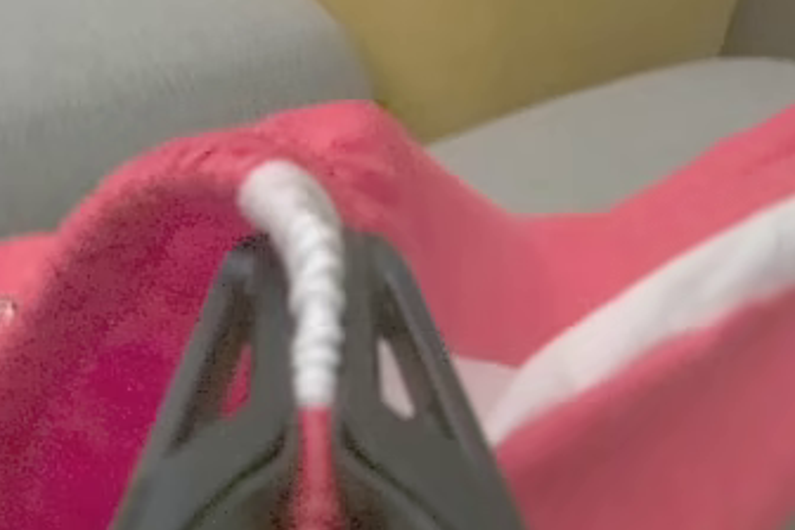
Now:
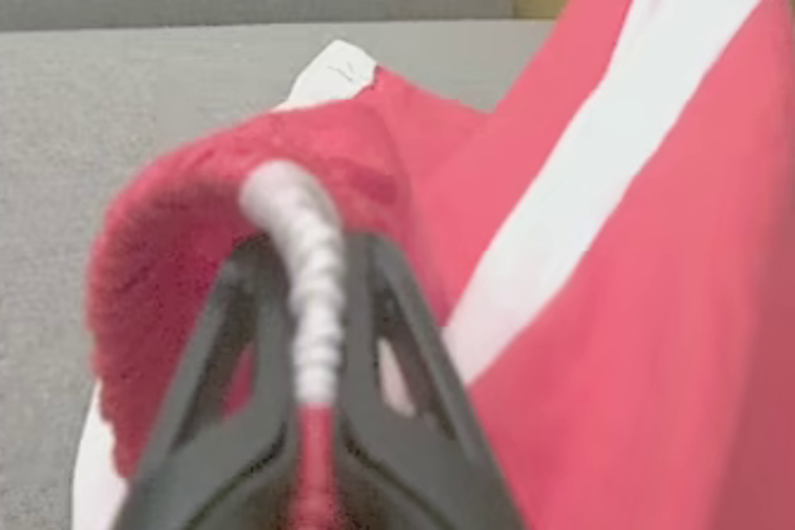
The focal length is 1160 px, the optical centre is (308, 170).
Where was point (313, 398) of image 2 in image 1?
on the gripper
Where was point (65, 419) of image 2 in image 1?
out of view
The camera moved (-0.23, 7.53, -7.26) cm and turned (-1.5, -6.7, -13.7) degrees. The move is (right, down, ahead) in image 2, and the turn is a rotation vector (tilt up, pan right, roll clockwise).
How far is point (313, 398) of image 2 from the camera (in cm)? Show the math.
Match in image 1: it moves with the camera, so can't triangulate
Depth by eye ≈ 8.0 cm
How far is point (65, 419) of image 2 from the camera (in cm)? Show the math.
Match in image 1: out of view, so can't triangulate
Depth by eye ≈ 23.6 cm
